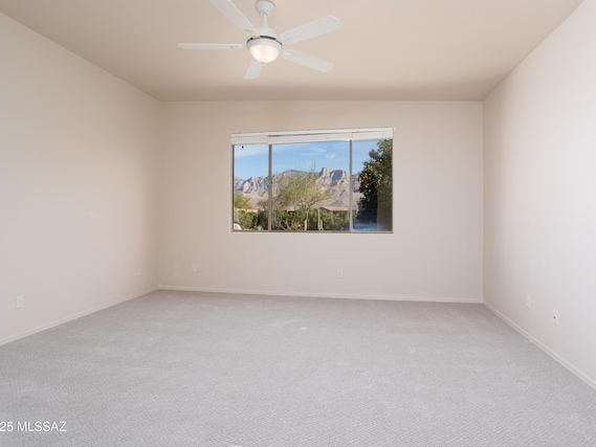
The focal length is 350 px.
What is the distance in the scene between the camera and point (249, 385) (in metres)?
2.22

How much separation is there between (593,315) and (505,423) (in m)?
1.12

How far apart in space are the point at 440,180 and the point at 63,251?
445 cm

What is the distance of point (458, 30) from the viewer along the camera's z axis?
2.86m

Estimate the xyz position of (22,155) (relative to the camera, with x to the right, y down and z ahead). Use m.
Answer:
(-2.41, -0.60, 3.13)

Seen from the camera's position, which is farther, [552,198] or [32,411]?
[552,198]

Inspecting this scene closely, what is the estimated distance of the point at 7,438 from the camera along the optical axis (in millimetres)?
1717

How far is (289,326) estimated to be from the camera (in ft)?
11.3

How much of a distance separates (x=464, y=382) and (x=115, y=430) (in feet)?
6.73

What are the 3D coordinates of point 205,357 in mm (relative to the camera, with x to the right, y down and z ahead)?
(-702, 1025, 2677)

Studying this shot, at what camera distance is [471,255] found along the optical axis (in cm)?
448

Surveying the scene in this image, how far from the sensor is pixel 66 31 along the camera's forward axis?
10.4 ft

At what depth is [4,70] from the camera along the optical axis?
2977 mm

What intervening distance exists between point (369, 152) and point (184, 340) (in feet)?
11.0

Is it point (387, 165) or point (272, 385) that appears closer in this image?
point (272, 385)

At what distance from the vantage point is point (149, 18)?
9.36 ft

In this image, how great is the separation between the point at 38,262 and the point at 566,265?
4.51 m

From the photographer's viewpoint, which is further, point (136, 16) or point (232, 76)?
point (232, 76)

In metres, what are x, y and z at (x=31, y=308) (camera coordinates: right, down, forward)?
(-2.41, 0.77, 3.24)

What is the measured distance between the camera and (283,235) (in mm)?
4917

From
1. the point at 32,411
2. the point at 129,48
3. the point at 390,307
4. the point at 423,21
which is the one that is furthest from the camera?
the point at 390,307

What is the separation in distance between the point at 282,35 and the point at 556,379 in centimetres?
299

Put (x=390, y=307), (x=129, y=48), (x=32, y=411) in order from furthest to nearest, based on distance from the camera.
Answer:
(x=390, y=307), (x=129, y=48), (x=32, y=411)
